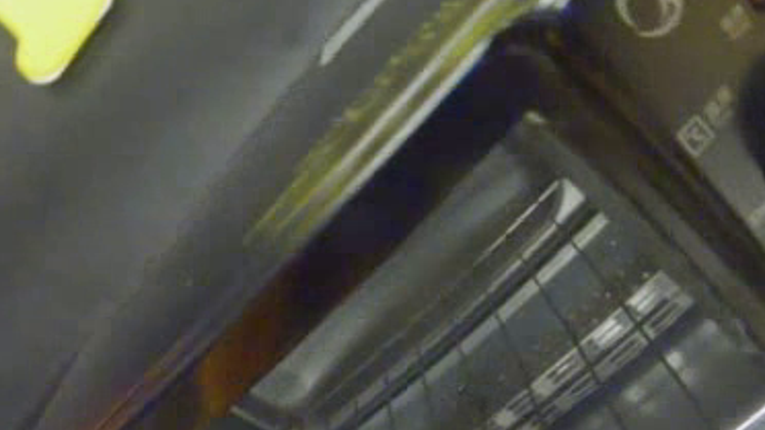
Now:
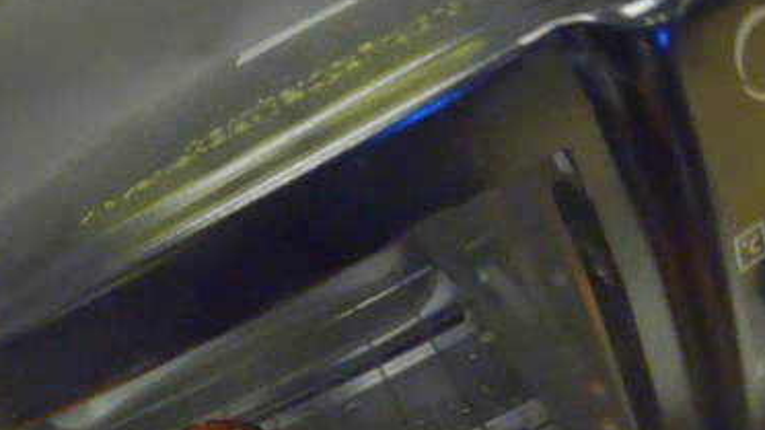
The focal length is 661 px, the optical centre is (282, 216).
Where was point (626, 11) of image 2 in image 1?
[541, 3]
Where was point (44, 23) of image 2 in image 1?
[150, 62]
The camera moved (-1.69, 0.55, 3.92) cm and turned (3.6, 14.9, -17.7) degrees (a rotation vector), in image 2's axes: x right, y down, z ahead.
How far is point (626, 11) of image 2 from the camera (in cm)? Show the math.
Match in image 1: (541, 3)
Lens distortion: too large to triangulate
Depth by eye ≈ 6.6 cm
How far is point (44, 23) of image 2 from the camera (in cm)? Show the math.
Match in image 1: (150, 62)
Lens distortion: too large to triangulate
Depth by eye ≈ 45.6 cm
